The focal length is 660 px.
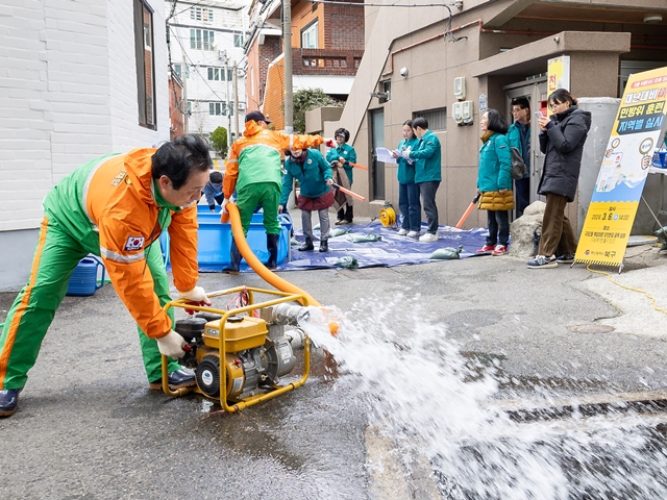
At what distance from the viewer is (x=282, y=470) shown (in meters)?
3.03

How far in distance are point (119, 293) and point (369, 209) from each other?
44.9ft

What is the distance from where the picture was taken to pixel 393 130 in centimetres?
1530

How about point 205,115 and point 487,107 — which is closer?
point 487,107

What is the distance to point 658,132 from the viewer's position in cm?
695

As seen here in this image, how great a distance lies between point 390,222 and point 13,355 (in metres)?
10.1

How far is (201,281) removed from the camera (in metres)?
7.85

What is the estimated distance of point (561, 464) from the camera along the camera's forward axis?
3.09 meters

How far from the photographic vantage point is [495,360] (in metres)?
4.46

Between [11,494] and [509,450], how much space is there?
88.3 inches

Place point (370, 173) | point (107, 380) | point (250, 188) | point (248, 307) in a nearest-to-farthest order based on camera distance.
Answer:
point (248, 307) → point (107, 380) → point (250, 188) → point (370, 173)

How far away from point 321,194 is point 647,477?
7.62 meters

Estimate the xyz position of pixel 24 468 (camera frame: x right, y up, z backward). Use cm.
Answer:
(-145, -102, -315)

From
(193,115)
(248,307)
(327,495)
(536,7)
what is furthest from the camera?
(193,115)

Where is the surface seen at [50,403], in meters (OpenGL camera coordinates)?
(-1.68, -0.91, -4.00)

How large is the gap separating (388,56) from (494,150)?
7.16m

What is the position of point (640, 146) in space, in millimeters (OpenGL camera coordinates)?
(3321, 1122, -7119)

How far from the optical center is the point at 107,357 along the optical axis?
4.91 meters

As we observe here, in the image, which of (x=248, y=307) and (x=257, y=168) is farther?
(x=257, y=168)

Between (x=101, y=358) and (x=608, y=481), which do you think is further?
(x=101, y=358)

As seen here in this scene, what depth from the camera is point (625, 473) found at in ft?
9.85

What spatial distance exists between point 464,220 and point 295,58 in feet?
58.8

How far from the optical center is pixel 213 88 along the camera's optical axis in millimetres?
59676
